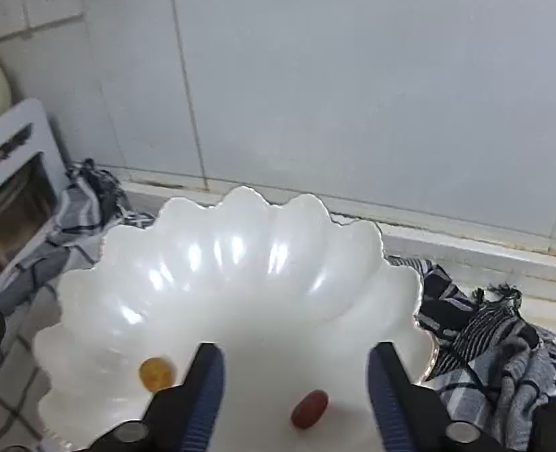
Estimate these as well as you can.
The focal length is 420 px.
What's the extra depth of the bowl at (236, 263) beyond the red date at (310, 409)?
4.3 in.
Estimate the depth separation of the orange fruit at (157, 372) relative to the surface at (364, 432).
2.0 in.
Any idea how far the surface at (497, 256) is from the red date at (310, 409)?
8.3 in.
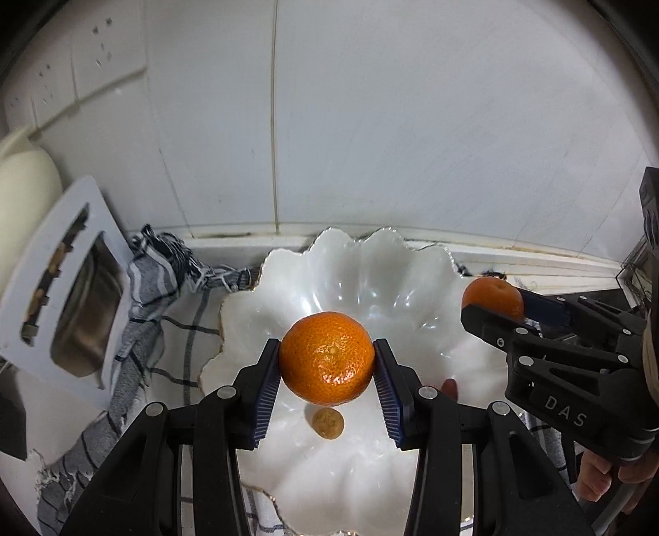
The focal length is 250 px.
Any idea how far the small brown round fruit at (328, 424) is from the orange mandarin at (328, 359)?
4.7 in.
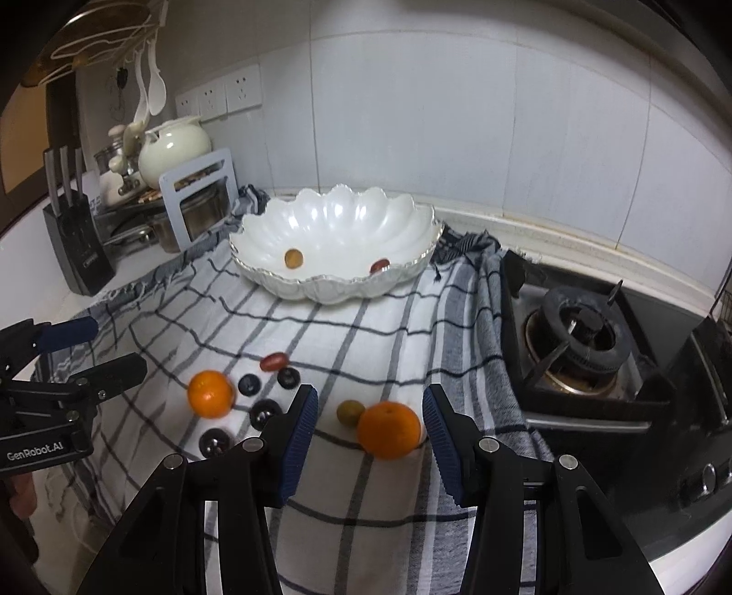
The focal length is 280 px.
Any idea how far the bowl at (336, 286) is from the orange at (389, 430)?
5.6 in.
